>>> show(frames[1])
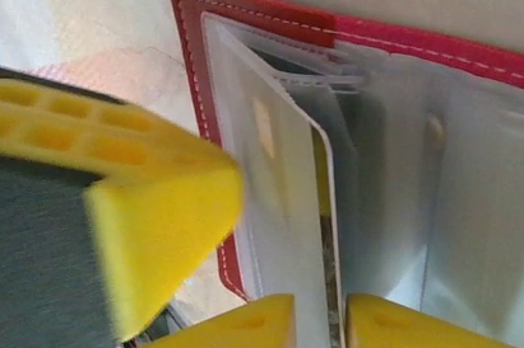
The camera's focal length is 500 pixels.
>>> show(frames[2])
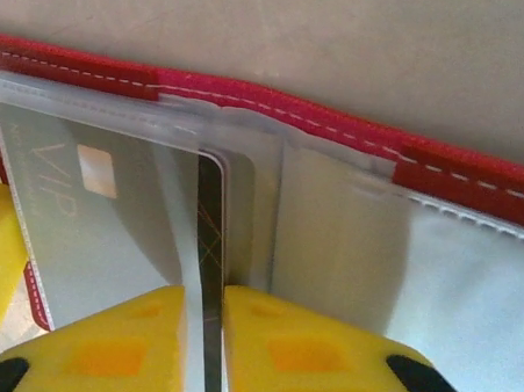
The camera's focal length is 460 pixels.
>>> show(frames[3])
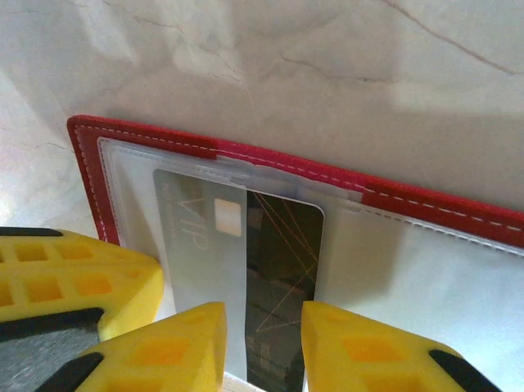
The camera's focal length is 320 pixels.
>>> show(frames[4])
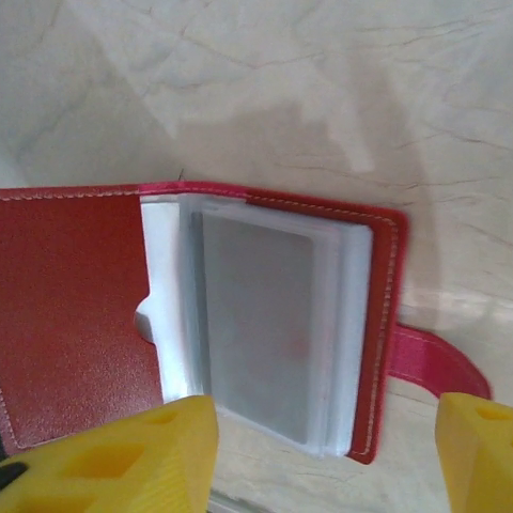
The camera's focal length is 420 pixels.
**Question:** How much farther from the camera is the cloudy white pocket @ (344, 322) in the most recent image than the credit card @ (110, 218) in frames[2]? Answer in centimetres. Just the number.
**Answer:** 4.5

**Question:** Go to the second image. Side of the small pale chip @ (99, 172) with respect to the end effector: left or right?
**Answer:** left

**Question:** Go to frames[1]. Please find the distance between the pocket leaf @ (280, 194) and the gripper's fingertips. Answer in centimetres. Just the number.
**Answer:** 2.6

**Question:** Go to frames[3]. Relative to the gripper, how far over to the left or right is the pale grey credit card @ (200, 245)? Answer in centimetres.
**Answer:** left by 2.0

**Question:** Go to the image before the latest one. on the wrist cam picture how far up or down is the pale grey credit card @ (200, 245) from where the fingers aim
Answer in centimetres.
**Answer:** up by 1.2

